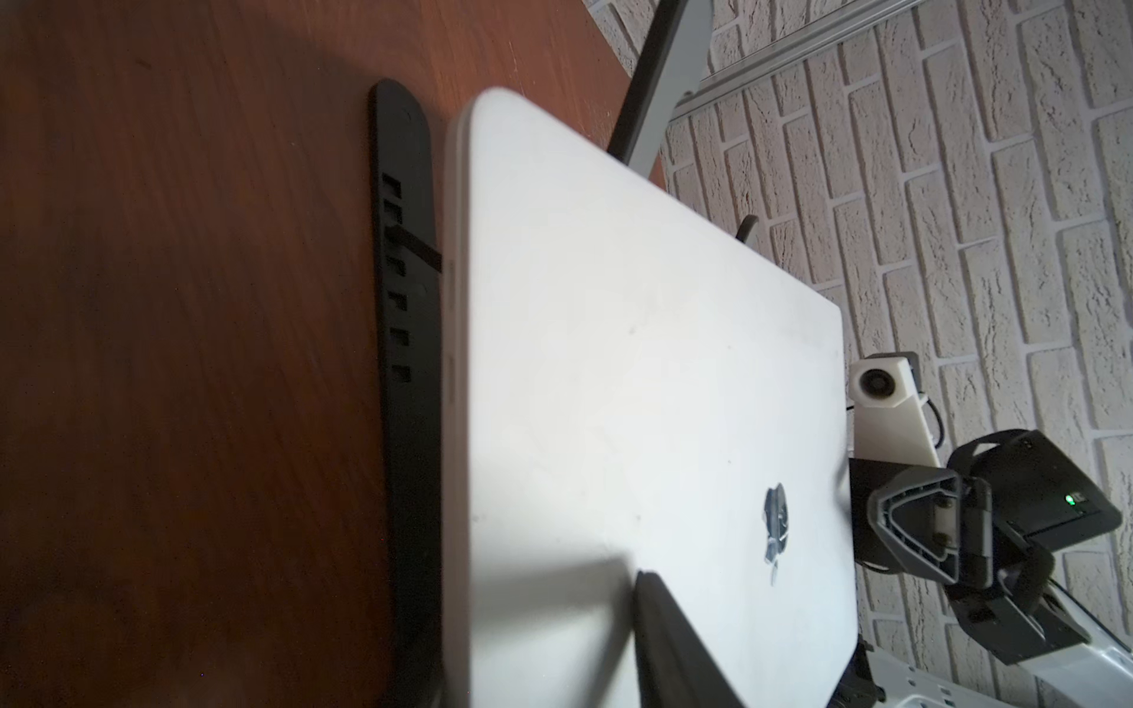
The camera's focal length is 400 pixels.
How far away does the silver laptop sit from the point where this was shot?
About 9.0 cm.
